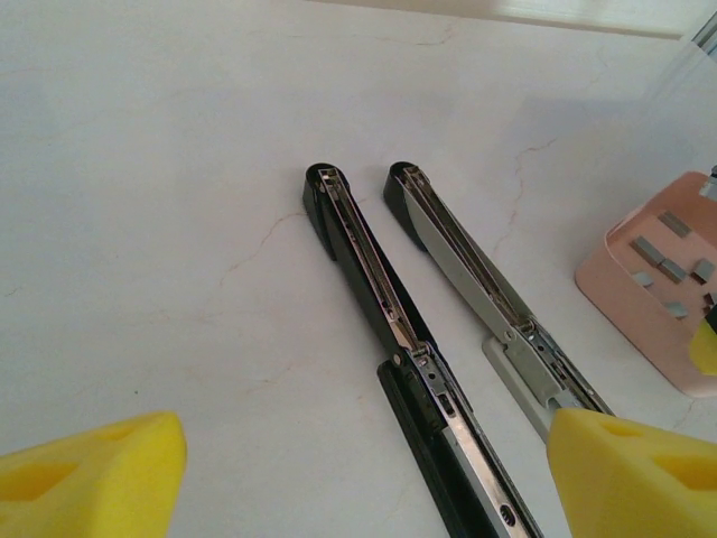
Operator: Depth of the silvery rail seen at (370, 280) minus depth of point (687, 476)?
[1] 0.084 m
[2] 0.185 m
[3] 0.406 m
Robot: 2
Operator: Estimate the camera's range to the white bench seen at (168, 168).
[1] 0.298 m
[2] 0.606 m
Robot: 1
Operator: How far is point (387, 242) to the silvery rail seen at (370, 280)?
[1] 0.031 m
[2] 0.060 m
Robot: 2
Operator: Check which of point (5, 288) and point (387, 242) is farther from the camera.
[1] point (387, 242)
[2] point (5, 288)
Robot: 1
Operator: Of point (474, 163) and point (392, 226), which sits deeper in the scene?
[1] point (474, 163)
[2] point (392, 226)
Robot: 1
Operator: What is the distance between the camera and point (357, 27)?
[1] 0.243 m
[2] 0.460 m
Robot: 2
